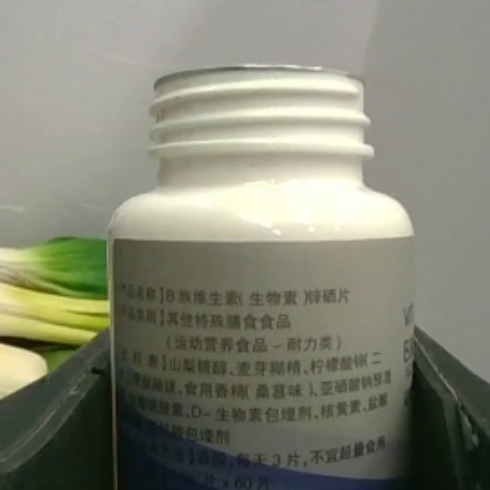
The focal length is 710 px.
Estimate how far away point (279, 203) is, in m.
0.10
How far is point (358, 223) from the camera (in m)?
0.10
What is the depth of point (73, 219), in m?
0.88
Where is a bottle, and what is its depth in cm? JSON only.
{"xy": [264, 268], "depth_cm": 9.6}
